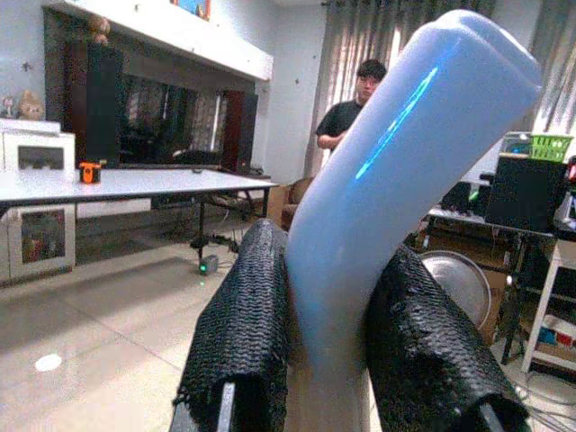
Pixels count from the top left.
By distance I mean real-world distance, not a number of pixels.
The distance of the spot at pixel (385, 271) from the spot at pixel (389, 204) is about 17 mm.
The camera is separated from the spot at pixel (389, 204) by 67 mm.
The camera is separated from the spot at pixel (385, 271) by 77 mm.
